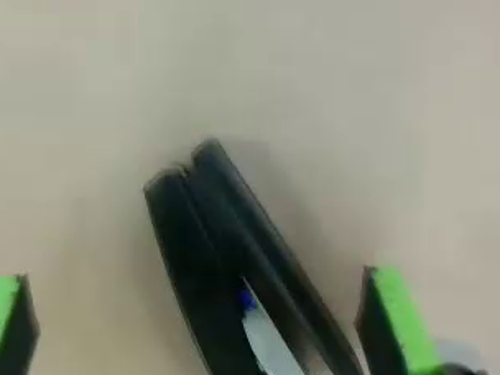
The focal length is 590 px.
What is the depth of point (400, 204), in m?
0.240
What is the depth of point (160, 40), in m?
0.249
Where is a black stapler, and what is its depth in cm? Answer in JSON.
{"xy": [247, 295], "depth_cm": 22.3}
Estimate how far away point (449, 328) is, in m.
0.238
